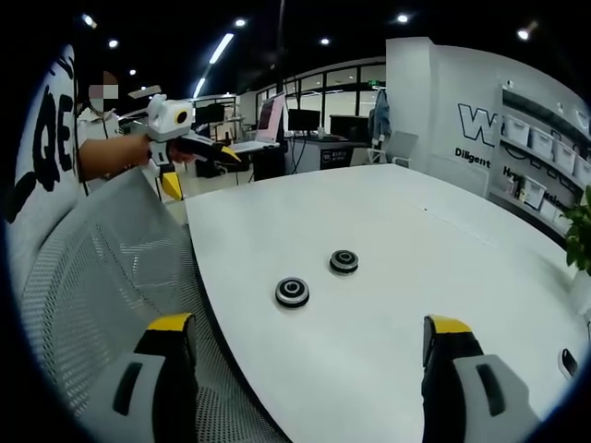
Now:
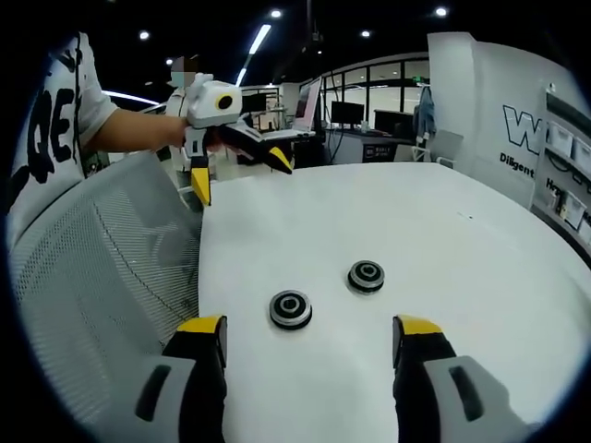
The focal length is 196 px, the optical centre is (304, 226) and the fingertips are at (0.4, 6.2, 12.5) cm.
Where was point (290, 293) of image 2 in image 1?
[291, 279]
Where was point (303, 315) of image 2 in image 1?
[303, 294]
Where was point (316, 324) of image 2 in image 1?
[313, 301]
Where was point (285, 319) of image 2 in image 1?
[290, 299]
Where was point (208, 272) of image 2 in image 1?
[210, 273]
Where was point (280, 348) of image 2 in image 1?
[287, 325]
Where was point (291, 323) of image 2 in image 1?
[294, 301]
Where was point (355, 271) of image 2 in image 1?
[335, 258]
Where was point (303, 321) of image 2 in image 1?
[304, 299]
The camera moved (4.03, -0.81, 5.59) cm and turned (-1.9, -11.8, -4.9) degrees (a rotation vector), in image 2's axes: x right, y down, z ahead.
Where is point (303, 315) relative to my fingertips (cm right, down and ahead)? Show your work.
In image 1: (303, 294)
Lens distortion: small
Without the rotation = (303, 294) rotated by (1.9, 11.8, 4.9) degrees = (338, 289)
Disparity in x = 338 - 303 = 35 px
Pixels from centre = 338 - 304 = 34 px
Depth = (focal length · move right - pixels from centre · move ahead) / disparity = (196 · 4.03 - 34 · 5.59) / 35 = (789.88 - 190.06) / 35 = 599.82 / 35 = 17.1 cm
Right of the camera ≈ -0.1 cm
Down from the camera ≈ 8.4 cm
From the fingertips = (right, down, depth) - fingertips = (-0.1, 8.4, 17.1) - (0.4, 6.2, 12.5) = (-0.5, 2.2, 4.6) cm
Between the fingers? no
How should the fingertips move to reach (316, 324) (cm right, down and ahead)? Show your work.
In image 1: (313, 301)
Lens distortion: small
Without the rotation = (313, 301) rotated by (1.9, 11.8, 4.9) degrees = (348, 298)
Disparity in x = 348 - 316 = 32 px
Pixels from centre = 348 - 304 = 44 px
Depth = (focal length · move right - pixels from centre · move ahead) / disparity = (196 · 4.03 - 44 · 5.59) / 32 = (789.88 - 245.96) / 32 = 543.92 / 32 = 17.0 cm
Right of the camera ≈ 1.1 cm
Down from the camera ≈ 9.4 cm
From the fingertips = (right, down, depth) - fingertips = (1.1, 9.4, 17.0) - (0.4, 6.2, 12.5) = (0.7, 3.2, 4.5) cm
Between the fingers? no
